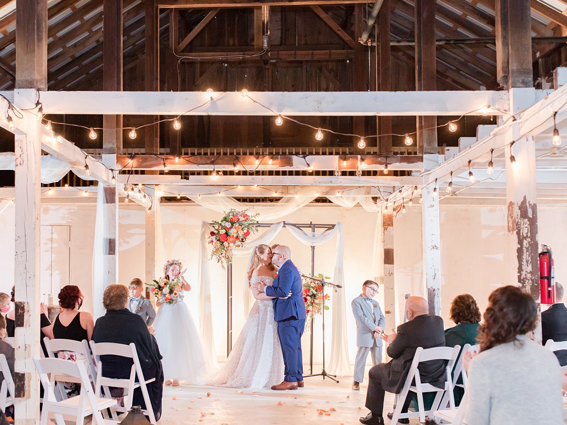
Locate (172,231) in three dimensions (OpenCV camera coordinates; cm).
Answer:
(-247, 43, 1331)

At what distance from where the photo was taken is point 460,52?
44.0 ft

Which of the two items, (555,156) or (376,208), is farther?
(376,208)

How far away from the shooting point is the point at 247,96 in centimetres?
589

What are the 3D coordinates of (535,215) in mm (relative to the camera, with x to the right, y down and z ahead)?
(2240, 25, 5347)

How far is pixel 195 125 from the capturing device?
14280 millimetres

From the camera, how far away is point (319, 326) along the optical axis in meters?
13.2

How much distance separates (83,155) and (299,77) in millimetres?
8330

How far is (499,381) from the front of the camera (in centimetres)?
270

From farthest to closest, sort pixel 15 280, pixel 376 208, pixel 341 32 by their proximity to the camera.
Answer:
pixel 341 32, pixel 376 208, pixel 15 280

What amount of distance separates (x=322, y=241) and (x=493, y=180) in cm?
341

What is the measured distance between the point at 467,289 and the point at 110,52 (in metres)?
9.19

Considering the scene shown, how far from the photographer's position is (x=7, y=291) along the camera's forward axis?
13.5 metres

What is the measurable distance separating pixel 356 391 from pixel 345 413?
5.21 feet

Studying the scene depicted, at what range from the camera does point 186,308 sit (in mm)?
9248

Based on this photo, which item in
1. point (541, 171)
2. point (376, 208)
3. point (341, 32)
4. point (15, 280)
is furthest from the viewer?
point (341, 32)

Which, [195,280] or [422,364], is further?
[195,280]

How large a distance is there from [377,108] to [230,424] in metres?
3.65

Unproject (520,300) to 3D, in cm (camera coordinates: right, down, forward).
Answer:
(110, 41, 279)

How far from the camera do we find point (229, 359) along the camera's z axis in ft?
29.3

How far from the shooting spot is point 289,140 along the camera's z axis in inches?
562

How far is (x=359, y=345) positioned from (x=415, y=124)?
7.51 metres

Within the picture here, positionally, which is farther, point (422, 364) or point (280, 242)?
point (280, 242)
